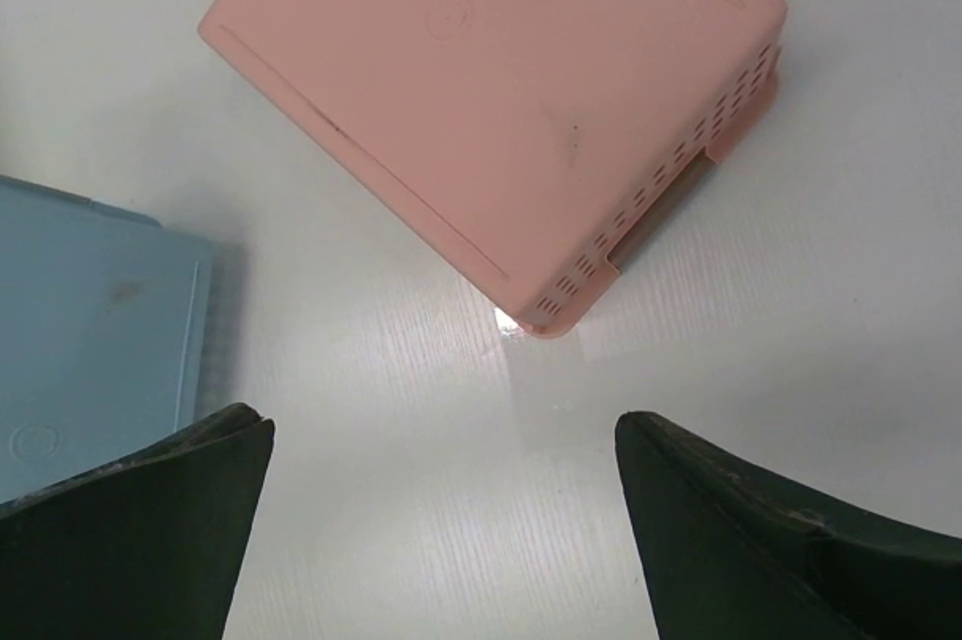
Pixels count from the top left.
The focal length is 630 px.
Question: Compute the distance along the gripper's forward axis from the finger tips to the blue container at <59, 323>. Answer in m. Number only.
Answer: 0.14

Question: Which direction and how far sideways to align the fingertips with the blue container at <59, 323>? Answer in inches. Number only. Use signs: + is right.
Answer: -8

